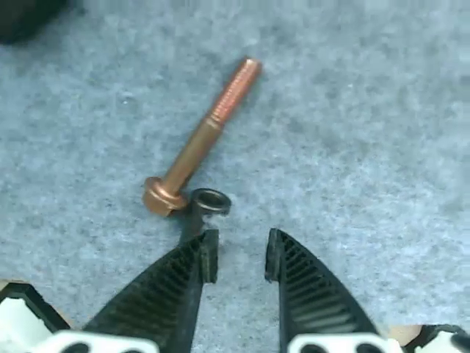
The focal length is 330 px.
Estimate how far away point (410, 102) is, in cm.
13.1
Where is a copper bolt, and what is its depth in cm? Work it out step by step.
Location: (162, 198)
Edges: (151, 210), (248, 91)
Size in the image = √((248 - 151)² + (210 - 91)²) = 154 px
Real size ≈ 6.3 cm
Depth = focal length × real size / size in the image = 330 × 6.3 / 154 = 13.5 cm
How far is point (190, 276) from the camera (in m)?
0.101
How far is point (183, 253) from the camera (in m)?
0.110
